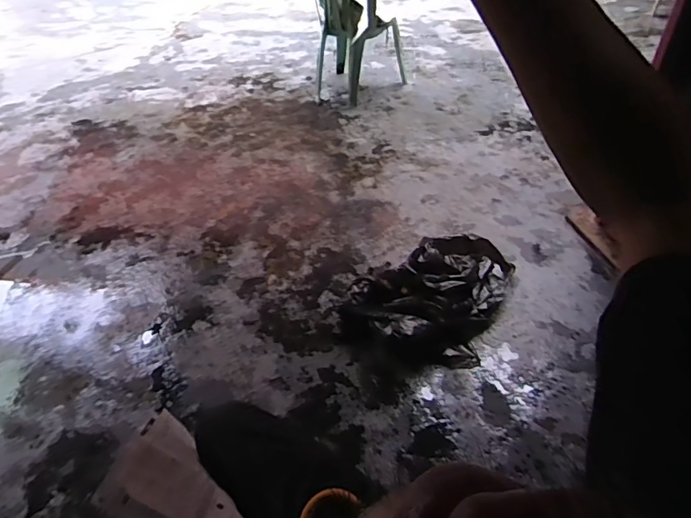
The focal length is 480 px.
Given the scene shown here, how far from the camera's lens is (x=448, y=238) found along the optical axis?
1.627m

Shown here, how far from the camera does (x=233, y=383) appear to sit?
4.517ft

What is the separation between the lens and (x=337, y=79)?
2.782m

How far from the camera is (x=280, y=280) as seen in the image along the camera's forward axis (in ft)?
5.500

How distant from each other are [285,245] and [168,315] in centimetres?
48.7

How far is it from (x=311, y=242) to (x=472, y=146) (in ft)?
2.879

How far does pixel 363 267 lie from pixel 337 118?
44.46 inches

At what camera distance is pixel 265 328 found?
1518 millimetres

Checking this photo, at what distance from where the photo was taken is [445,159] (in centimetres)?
214.2

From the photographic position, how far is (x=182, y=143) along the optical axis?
94.25 inches

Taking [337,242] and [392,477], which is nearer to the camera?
[392,477]

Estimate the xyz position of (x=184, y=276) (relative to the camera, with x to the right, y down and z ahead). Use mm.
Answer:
(-573, 62, 1695)

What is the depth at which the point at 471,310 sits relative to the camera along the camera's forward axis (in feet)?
4.683

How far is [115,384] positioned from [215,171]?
1.103m

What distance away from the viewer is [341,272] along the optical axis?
1693mm

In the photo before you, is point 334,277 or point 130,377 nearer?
point 130,377

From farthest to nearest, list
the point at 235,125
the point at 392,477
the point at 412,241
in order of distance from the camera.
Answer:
the point at 235,125 > the point at 412,241 > the point at 392,477

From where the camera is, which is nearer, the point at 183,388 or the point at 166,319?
the point at 183,388

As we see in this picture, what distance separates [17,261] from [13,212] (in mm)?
325

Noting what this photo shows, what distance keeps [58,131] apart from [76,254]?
1031mm

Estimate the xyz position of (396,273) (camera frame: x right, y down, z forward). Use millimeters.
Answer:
(151, 43, 1420)

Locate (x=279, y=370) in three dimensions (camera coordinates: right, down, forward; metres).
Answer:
(-0.194, 0.329, 1.410)

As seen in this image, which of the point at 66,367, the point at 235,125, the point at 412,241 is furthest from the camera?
the point at 235,125
